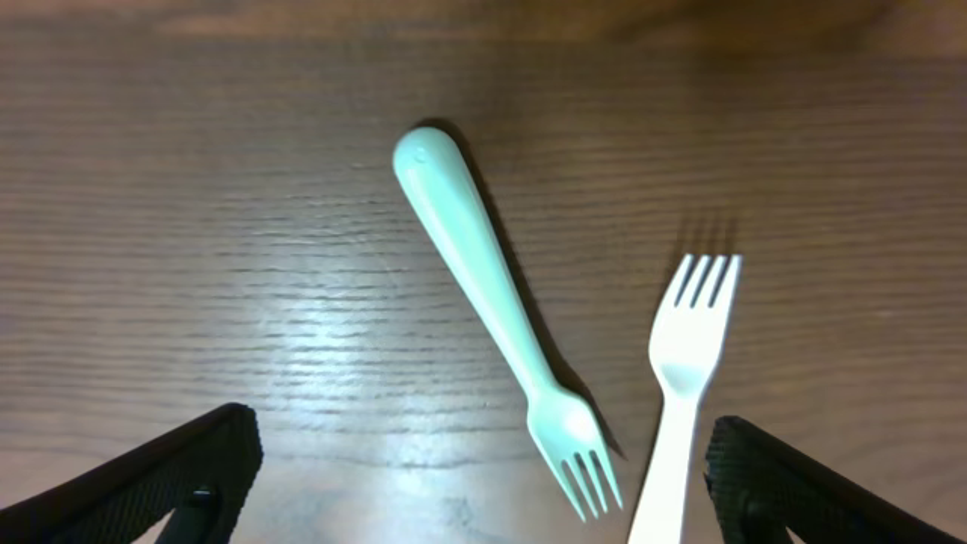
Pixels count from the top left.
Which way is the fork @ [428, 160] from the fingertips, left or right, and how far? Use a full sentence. Measured sideways from the fingers, the position of the fork @ [428, 160] is 1.7 cm left.
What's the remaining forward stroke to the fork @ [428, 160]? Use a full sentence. The fingertips would draw level with the fork @ [428, 160] after a forward move of 8.9 cm.
